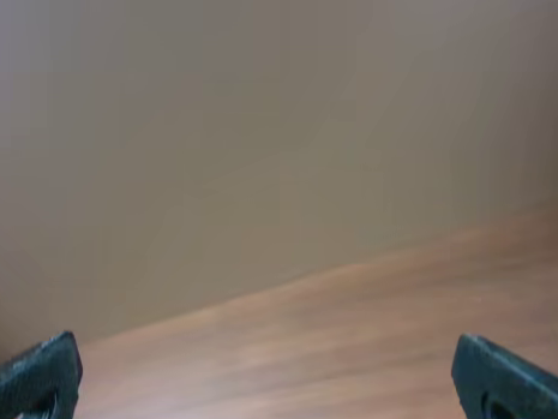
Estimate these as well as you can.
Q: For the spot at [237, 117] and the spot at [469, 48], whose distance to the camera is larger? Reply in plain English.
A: The spot at [237, 117] is farther.
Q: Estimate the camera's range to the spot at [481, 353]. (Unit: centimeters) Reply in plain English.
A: Roughly 8.5cm from the viewpoint.
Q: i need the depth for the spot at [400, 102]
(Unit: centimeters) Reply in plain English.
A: 52.3cm.
